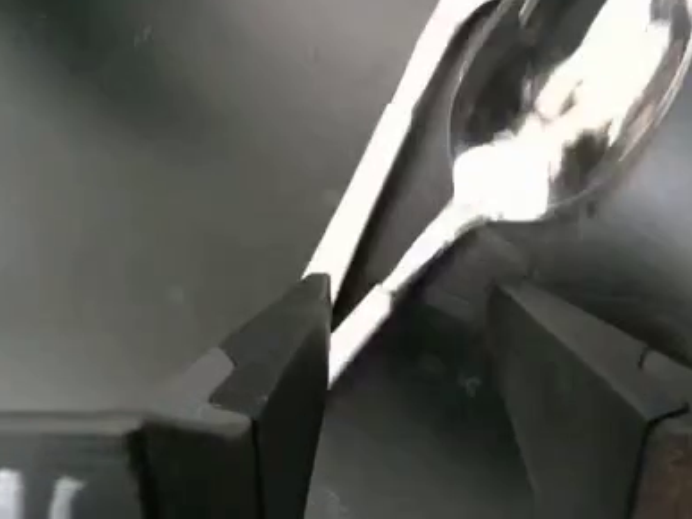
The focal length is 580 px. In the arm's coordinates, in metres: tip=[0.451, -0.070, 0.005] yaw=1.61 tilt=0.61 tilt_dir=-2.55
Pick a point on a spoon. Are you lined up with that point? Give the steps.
Spoon: at (565, 95)
Spot straight below the gripper: (424, 297)
Offset right in the picture ≈ 0.027 m
Offset up in the picture ≈ 0.037 m
Picture right, in the arm's axes = (cos(yaw), sin(yaw)) = (cos(1.61), sin(1.61)) = (-0.039, 0.999)
Picture up, in the arm's axes = (-sin(yaw), cos(yaw)) = (-0.999, -0.039)
Move = offset right × picture right + offset up × picture up = 0.027 × (-0.039, 0.999) + 0.037 × (-0.999, -0.039) = (-0.038, 0.026) m
Goal = tip + move = (0.451, -0.070) + (-0.038, 0.026) = (0.413, -0.044) m
Length of the move = √((-0.038)² + 0.026²) = 0.046 m
Lined up (within 0.02 m)? 0.046 ≥ 0.02, so no
